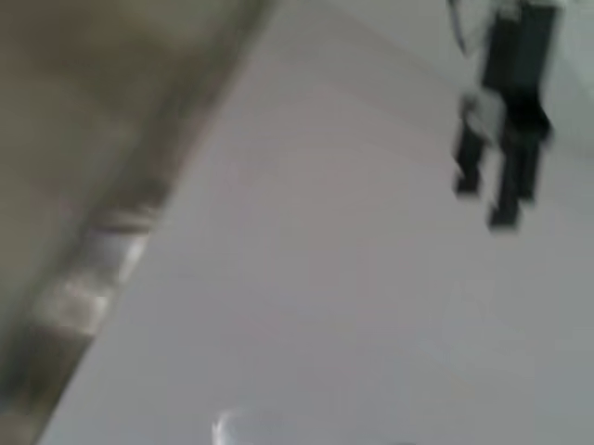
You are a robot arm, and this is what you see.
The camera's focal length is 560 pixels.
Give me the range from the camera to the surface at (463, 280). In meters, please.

0.533 meters.

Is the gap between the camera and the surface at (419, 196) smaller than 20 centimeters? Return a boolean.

False

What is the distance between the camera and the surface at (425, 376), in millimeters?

501 millimeters.

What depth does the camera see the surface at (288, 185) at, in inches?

19.5 inches.

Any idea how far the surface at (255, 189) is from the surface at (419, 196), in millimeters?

158 millimeters.

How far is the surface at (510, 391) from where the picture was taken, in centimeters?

52.3 centimeters.

